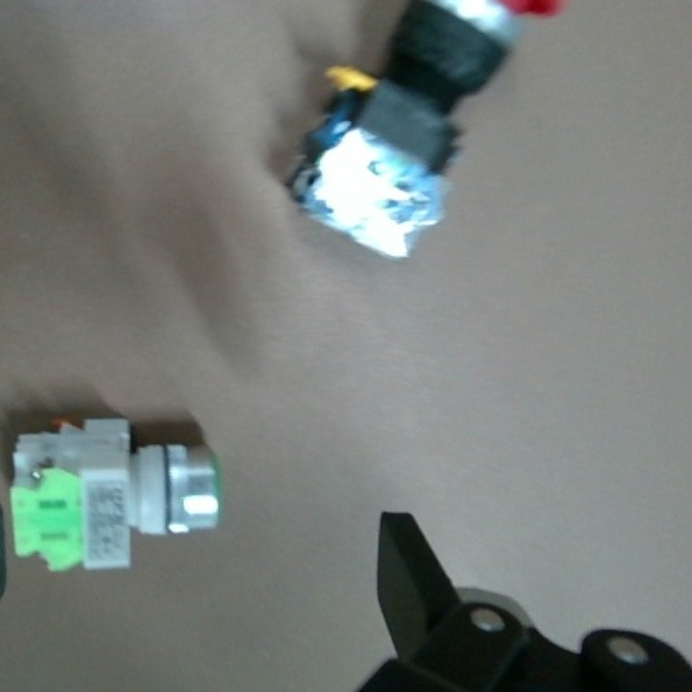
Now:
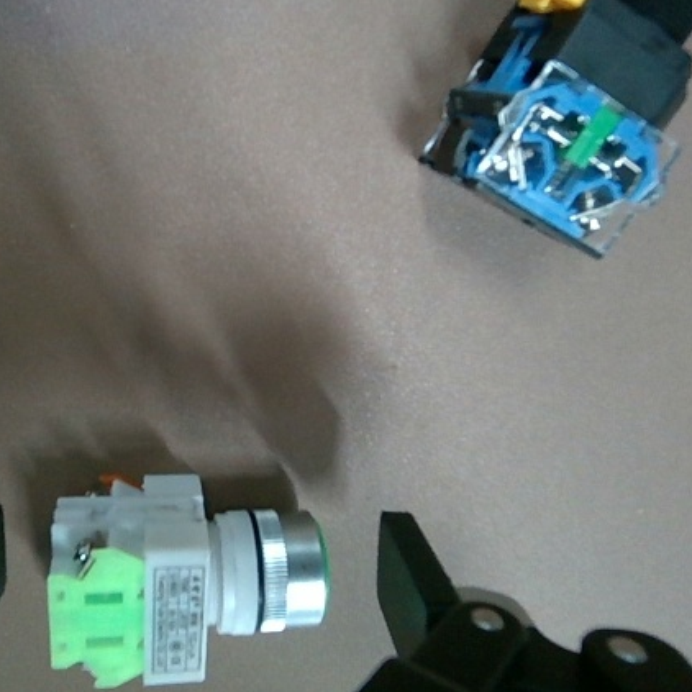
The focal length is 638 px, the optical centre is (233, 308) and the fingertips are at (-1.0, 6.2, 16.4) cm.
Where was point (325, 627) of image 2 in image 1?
[220, 529]
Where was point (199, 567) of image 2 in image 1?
[120, 482]
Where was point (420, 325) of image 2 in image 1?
[291, 305]
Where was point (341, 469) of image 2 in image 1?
[238, 415]
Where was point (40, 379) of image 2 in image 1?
[5, 347]
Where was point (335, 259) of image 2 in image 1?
[224, 257]
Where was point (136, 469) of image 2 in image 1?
[79, 414]
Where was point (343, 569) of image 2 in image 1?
[235, 487]
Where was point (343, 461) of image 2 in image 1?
[239, 409]
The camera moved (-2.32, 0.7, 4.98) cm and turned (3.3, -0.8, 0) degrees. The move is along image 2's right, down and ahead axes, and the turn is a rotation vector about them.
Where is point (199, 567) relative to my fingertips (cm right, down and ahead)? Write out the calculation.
In image 1: (120, 482)
Lens distortion: small
With the camera's turn undone = (120, 482) rotated by (-3.3, 0.8, 0) degrees = (127, 522)
Shift in x = 127 - 199 = -72 px
Pixels from centre = 127 - 233 = -106 px
Depth = (focal length · move right - pixels from centre · move ahead) / shift = (638 · (-2.32) - (-106) · 4.98) / (-72) = (-1480.16 - (-527.88)) / (-72) = -952.28 / (-72) = 13.2 cm
Right of the camera = (x - centre x) · depth / focal length = (199 - 233) · 13.2 / 638 = -0.7 cm
Down from the camera = (y - centre y) · depth / focal length = (567 - 308) · 13.2 / 638 = 5.4 cm
Offset = (right, down, depth) - fingertips = (-0.7, 5.4, 13.2) - (-1.0, 6.2, 16.4) = (0.3, -0.8, -3.2) cm
Between the fingers? maybe
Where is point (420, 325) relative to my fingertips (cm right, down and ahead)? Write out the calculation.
In image 1: (291, 305)
Lens distortion: small
With the camera's turn undone = (291, 305) rotated by (-3.3, 0.8, 0) degrees = (300, 342)
Shift in x = 300 - 420 = -120 px
Pixels from centre = 300 - 233 = 67 px
Depth = (focal length · move right - pixels from centre · move ahead) / shift = (638 · (-2.32) - 67 · 4.98) / (-120) = (-1480.16 - 333.66) / (-120) = -1813.82 / (-120) = 15.1 cm
Right of the camera = (x - centre x) · depth / focal length = (420 - 233) · 15.1 / 638 = 4.4 cm
Down from the camera = (y - centre y) · depth / focal length = (325 - 308) · 15.1 / 638 = 0.4 cm
Offset = (right, down, depth) - fingertips = (4.4, 0.4, 15.1) - (-1.0, 6.2, 16.4) = (5.4, -5.8, -1.3) cm
Between the fingers? no
